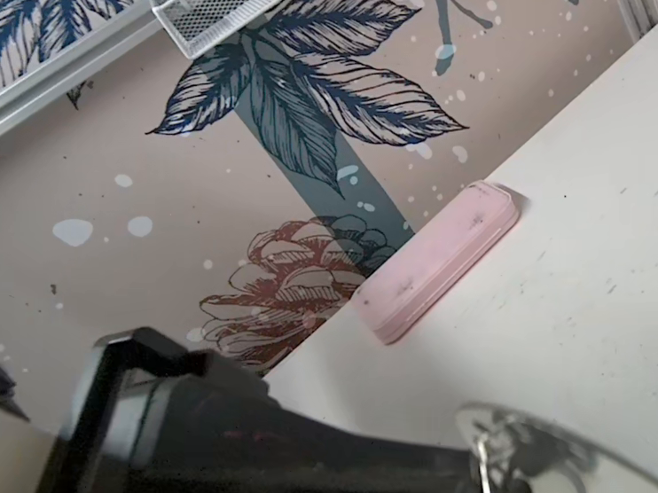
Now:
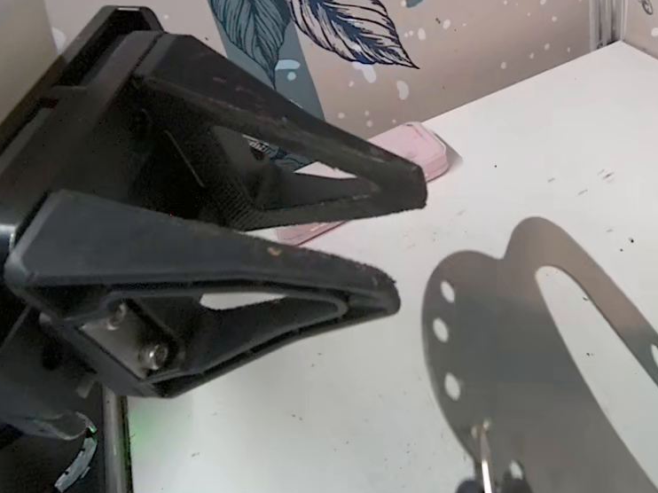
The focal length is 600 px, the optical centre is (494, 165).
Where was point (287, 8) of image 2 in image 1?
[330, 120]
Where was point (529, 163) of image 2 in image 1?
[598, 181]
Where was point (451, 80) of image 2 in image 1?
[504, 125]
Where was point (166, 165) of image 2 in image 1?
moved
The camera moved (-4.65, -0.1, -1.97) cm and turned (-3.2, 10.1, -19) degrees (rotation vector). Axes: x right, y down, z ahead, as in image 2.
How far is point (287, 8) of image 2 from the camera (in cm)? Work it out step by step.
In image 1: (330, 120)
Lens distortion: small, but non-square pixels can throw off triangulation
Depth ≈ 70.9 cm
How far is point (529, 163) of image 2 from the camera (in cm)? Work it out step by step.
In image 1: (598, 181)
Lens distortion: small
Without the rotation = (598, 181) rotated by (3.2, -10.1, 19) degrees = (488, 163)
Parallax in x = 488 - 529 = -41 px
Pixels from centre = 488 - 494 = -6 px
Depth = (focal length · move right - pixels from centre · move ahead) / parallax = (600 · (-4.65) - (-6) · (-1.97)) / (-41) = (-2790 - 11.82) / (-41) = -2801.82 / (-41) = 68.3 cm
